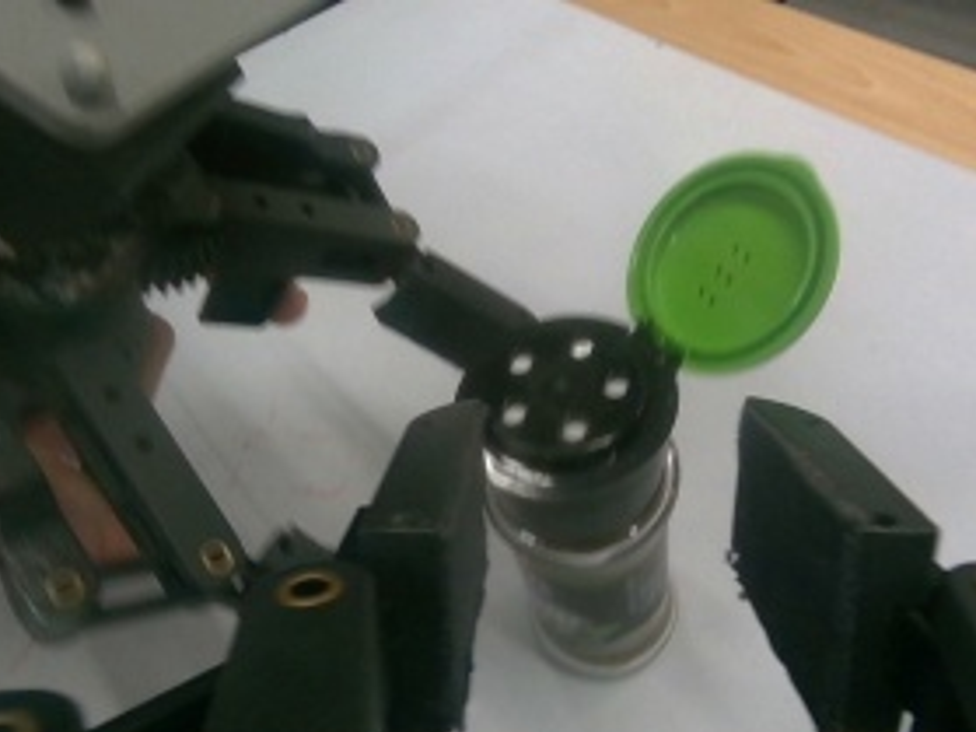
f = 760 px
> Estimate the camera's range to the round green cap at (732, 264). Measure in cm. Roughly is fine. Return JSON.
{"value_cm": 14}
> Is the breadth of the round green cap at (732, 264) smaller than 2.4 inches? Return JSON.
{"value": true}
